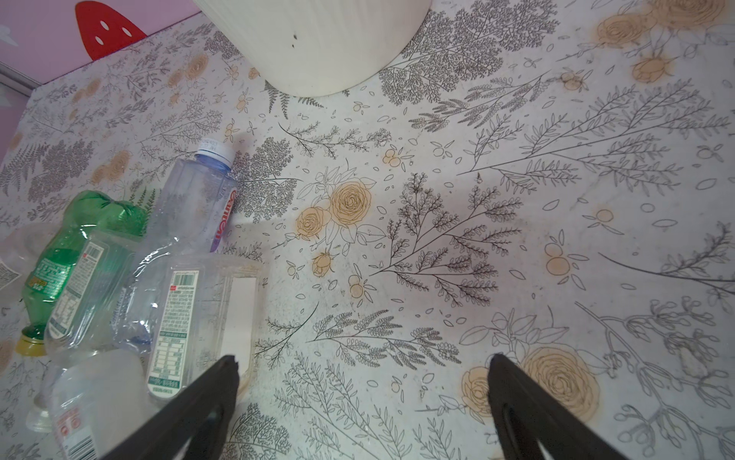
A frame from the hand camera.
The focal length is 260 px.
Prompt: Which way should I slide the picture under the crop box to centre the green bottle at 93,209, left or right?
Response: right

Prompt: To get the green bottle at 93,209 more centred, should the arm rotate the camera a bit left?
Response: yes

